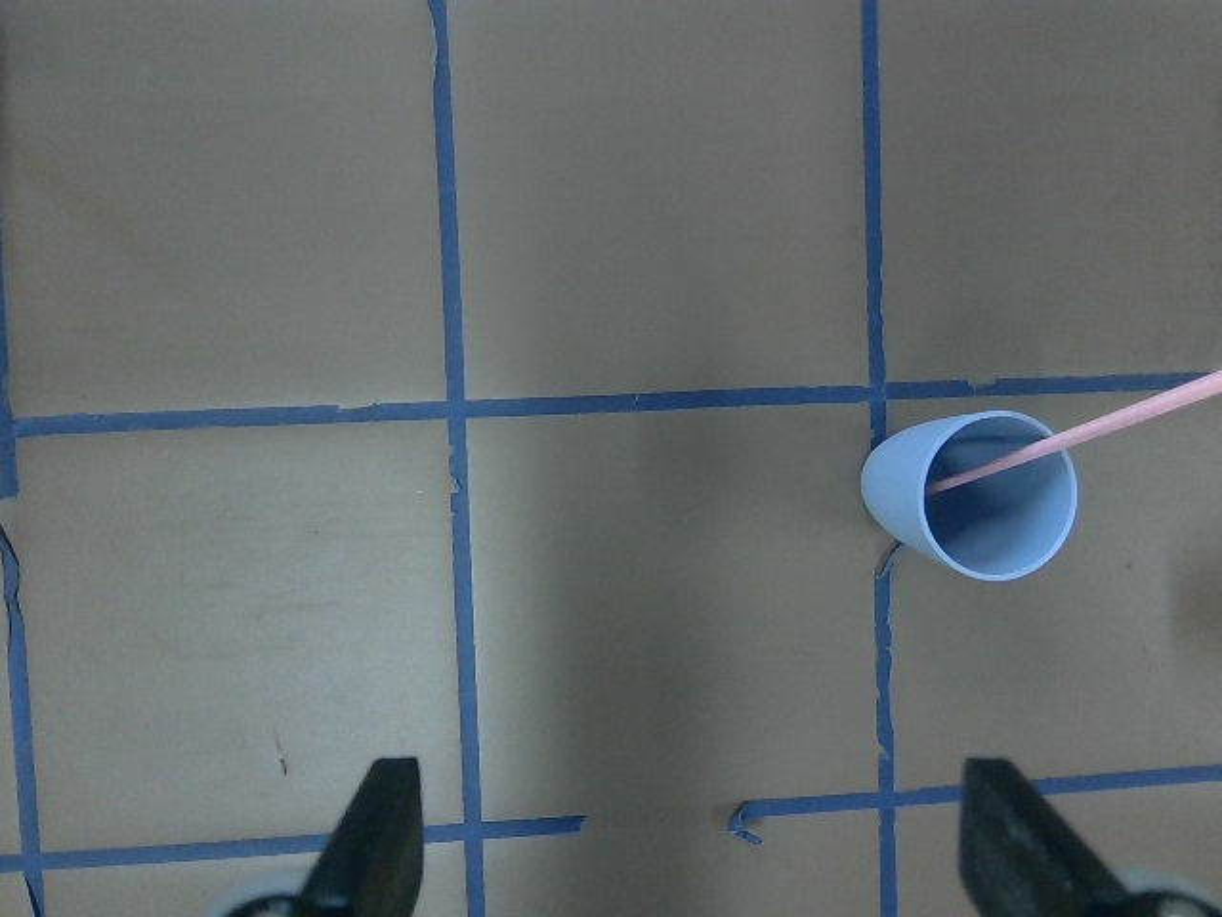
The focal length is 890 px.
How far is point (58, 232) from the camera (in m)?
0.47
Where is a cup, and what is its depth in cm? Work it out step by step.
Position in the image: (999, 526)
Edge pixels: (863, 495), (1075, 495)
Span in pixels = 1075 - 863 = 212 px
Physical span ≈ 10.7 cm
Distance = focal length * physical span / span in pixels = 890 * 10.7 / 212 = 44.9 cm
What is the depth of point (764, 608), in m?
0.51
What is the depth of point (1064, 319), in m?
0.52
